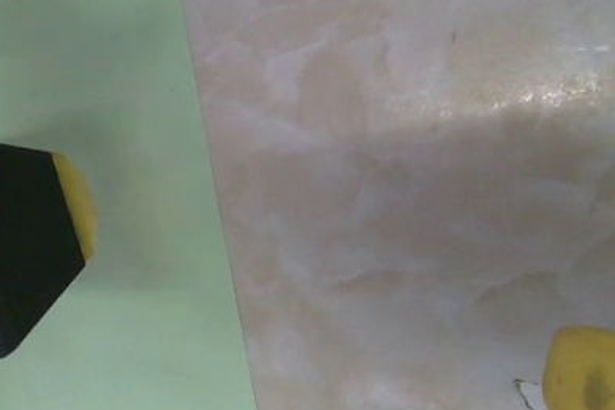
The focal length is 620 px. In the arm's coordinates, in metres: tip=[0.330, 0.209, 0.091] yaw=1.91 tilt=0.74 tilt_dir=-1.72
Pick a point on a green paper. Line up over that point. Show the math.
Green paper: pixel (70, 62)
Where the gripper would land: (442, 232)
Gap right in the image ~ -0.144 m
Gap up in the image ~ 0.040 m
Image right, in the arm's axes = (cos(yaw), sin(yaw)) = (cos(1.91), sin(1.91)) = (-0.333, 0.943)
Image up, in the arm's axes = (-sin(yaw), cos(yaw)) = (-0.943, -0.333)
Move = gap right * image right + gap up * image up = -0.144 * (-0.333, 0.943) + 0.040 * (-0.943, -0.333) = (0.010, -0.149) m
Goal = tip + move = (0.330, 0.209) + (0.010, -0.149) = (0.340, 0.060) m
Distance to move = sqrt(0.010**2 + (-0.149)**2) = 0.149 m
Lined up before moving (within 0.02 m)? 0.149 >= 0.02, so no
